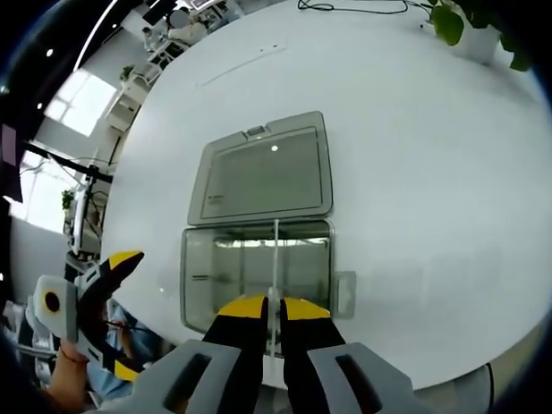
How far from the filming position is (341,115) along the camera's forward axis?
20.2 centimetres

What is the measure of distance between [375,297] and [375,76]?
278 millimetres

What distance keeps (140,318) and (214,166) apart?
14.34 inches

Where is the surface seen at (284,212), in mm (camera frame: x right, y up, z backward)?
(8, -5, -169)

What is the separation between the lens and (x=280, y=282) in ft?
0.59

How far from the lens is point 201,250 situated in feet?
0.69

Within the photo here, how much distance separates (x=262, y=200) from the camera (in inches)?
7.33

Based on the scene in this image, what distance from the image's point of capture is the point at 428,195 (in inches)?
5.53

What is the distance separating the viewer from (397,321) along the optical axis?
0.12 m

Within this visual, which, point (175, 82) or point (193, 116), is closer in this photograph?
point (193, 116)

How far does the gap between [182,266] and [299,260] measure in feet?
0.42

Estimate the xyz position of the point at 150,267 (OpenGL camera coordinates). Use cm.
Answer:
(-23.4, -11.1, -28.4)

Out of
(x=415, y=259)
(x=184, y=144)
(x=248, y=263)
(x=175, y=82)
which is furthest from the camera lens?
(x=175, y=82)

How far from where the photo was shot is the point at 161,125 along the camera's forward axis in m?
0.42

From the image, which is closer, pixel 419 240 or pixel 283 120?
pixel 419 240

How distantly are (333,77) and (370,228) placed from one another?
0.22 m

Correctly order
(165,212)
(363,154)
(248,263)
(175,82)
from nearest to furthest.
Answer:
(363,154)
(248,263)
(165,212)
(175,82)

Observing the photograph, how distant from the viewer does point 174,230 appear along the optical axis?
27.2 centimetres

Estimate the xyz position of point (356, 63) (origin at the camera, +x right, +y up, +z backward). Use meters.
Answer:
(0.125, 0.224, -0.212)

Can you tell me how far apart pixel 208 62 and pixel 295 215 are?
1.911 feet

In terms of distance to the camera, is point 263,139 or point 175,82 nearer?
point 263,139

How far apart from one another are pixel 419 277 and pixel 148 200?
0.46 meters

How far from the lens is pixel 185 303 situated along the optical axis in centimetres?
17.4
